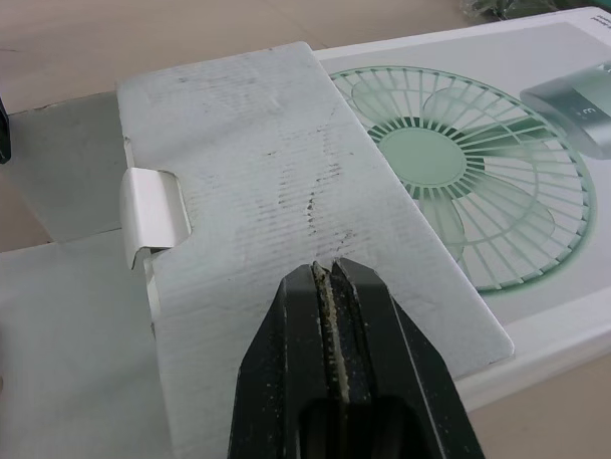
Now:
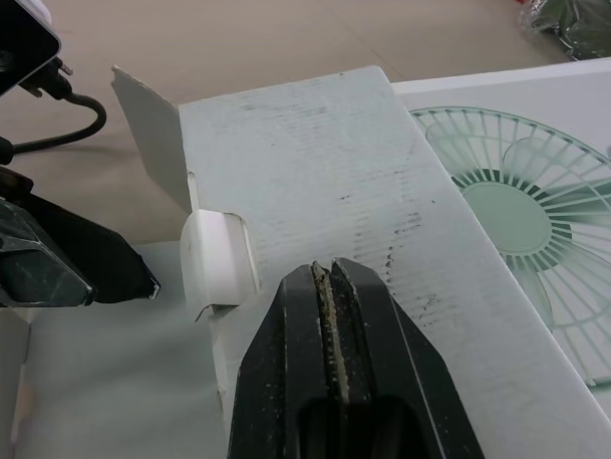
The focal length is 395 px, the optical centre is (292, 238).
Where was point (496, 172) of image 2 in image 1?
[416, 119]
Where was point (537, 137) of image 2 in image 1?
[455, 87]
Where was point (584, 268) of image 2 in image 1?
[495, 193]
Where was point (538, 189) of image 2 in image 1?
[455, 130]
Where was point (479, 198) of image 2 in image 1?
[399, 142]
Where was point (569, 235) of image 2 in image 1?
[482, 167]
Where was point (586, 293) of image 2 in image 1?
[496, 214]
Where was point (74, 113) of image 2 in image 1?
hidden
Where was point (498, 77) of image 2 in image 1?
[421, 39]
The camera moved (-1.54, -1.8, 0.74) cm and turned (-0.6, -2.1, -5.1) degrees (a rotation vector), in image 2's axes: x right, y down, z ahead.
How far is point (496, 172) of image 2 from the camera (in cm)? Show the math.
Same point in image 1: (416, 119)
Lens distortion: small
Corrected for the turn = (416, 119) rotated by (0.6, 2.1, 5.1) degrees = (443, 125)
Shift in x = 443 - 496 = -53 px
Pixels from centre = 443 - 292 = 151 px
Depth = (focal length * move right - pixels from centre * move ahead) / shift = (395 * (-1.54) - 151 * 0.74) / (-53) = (-608.3 - 111.74) / (-53) = -720.04 / (-53) = 13.6 cm
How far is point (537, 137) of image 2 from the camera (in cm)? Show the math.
Same point in image 1: (455, 87)
Lens distortion: small
Corrected for the turn = (455, 87) rotated by (0.6, 2.1, 5.1) degrees = (486, 96)
Shift in x = 486 - 537 = -51 px
Pixels from centre = 486 - 292 = 194 px
Depth = (focal length * move right - pixels from centre * move ahead) / shift = (395 * (-1.54) - 194 * 0.74) / (-51) = (-608.3 - 143.56) / (-51) = -751.86 / (-51) = 14.7 cm
